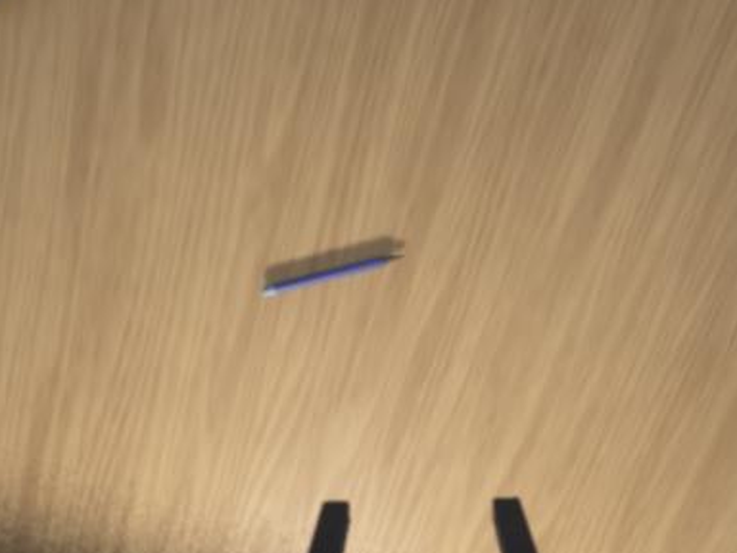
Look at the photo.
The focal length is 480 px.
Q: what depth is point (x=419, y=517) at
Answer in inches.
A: 15.9
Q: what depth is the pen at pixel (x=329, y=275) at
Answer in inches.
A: 14.6
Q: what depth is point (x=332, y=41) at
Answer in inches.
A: 14.1
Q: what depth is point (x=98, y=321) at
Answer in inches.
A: 15.8
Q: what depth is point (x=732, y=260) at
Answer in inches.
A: 13.8
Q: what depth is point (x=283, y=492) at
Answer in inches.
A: 16.2
